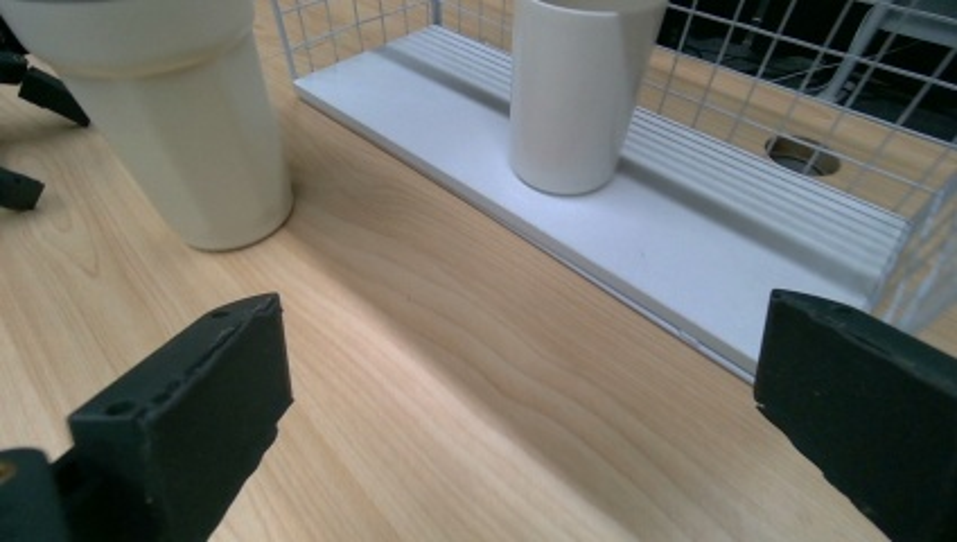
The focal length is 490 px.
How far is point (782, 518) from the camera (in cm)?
18.8
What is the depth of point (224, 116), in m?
0.221
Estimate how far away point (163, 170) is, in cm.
22.6
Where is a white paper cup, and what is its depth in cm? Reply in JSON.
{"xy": [583, 39], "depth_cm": 21.3}
